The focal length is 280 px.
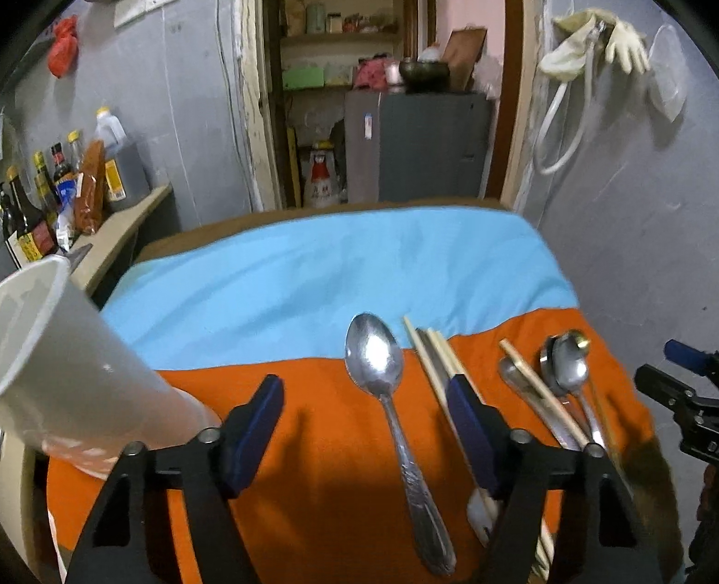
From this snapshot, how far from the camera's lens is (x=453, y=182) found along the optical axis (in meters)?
1.085

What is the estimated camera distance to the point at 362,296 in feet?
0.714

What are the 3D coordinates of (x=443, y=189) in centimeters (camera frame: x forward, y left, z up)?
(110.0, -35.2, 43.2)

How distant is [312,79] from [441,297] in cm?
169.8

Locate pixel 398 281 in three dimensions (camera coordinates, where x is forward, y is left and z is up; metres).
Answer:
(0.228, -0.031, 0.009)

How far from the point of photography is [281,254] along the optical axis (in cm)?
23.7

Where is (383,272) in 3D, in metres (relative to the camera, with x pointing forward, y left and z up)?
(0.234, -0.020, 0.016)

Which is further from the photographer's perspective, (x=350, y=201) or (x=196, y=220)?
(x=350, y=201)

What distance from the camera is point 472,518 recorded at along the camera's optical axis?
0.104 metres

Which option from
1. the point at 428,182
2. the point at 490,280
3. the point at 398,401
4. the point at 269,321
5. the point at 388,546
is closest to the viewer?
the point at 388,546

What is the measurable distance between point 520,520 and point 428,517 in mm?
94

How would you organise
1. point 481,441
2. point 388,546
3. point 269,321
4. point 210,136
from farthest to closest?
point 210,136, point 269,321, point 388,546, point 481,441

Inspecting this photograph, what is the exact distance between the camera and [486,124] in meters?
0.927

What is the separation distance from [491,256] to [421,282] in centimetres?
8.5

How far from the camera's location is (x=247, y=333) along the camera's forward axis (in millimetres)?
190

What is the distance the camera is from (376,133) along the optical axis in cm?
91.7

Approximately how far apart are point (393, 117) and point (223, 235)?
841 millimetres

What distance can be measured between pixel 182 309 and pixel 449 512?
0.235m

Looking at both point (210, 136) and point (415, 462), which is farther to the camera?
point (210, 136)

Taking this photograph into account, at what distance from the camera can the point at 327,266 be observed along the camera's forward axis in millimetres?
234

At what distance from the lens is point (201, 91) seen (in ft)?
1.367

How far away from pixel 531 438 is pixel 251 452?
88 millimetres

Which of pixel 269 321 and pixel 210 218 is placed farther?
pixel 210 218
